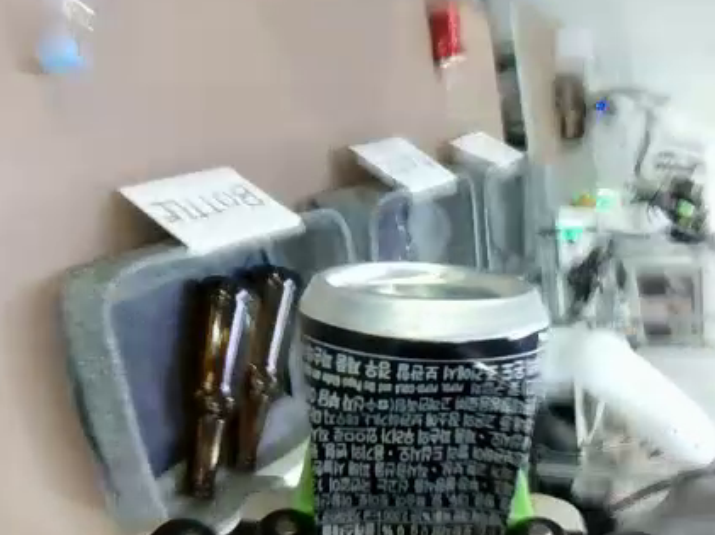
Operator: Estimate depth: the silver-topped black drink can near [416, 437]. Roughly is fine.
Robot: The depth is 105 mm.
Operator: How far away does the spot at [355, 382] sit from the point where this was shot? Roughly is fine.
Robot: Looks like 105 mm.
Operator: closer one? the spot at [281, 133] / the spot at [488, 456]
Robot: The nearer one is the spot at [488, 456].
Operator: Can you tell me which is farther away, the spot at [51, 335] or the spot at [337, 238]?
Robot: The farther one is the spot at [337, 238].
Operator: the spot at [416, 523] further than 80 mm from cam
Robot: yes
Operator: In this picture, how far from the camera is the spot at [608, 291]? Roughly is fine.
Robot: Around 2697 mm.
